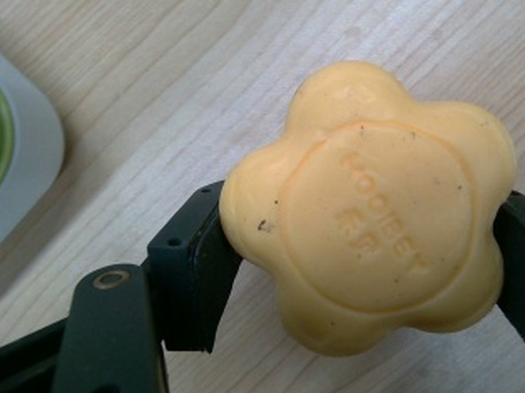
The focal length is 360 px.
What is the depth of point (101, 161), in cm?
12.6
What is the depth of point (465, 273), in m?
0.06
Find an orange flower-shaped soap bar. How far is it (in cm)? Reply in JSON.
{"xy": [360, 204], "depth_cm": 5.9}
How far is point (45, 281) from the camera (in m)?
0.13
